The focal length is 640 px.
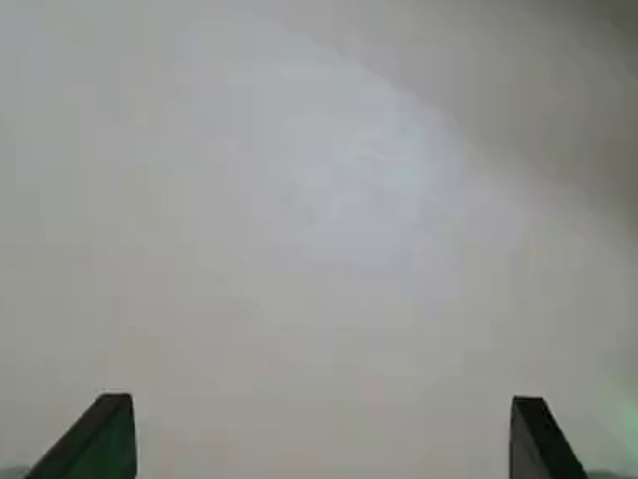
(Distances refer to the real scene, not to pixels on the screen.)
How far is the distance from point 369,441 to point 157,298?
257 mm

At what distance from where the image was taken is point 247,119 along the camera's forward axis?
0.497 meters

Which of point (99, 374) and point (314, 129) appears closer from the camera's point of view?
point (314, 129)

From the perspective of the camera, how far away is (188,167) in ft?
1.679

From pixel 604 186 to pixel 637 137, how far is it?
1.95 inches

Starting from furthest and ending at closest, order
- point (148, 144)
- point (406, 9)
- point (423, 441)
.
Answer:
point (423, 441) → point (148, 144) → point (406, 9)

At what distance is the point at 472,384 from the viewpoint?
0.623 metres

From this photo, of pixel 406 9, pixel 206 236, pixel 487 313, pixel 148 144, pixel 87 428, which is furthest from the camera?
pixel 487 313

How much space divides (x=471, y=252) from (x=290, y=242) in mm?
159

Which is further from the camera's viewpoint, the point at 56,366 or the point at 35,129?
the point at 56,366

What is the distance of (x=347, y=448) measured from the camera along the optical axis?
0.649 meters

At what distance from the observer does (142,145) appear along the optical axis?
0.502 metres

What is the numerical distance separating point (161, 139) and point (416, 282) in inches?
9.80

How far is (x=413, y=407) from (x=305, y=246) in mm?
207

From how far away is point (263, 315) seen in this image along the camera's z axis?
0.576 m

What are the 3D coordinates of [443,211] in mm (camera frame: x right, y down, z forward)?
(106, -24, 540)

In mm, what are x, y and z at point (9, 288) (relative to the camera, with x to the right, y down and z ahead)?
(-258, 40, 551)

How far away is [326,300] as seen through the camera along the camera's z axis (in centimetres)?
57.2

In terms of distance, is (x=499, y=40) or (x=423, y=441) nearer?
(x=499, y=40)

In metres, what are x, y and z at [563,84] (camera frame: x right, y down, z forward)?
(0.197, -0.124, 0.495)

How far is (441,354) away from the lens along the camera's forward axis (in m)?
0.606

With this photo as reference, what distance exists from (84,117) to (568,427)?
0.546 m

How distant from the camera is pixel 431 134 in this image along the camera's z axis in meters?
0.509
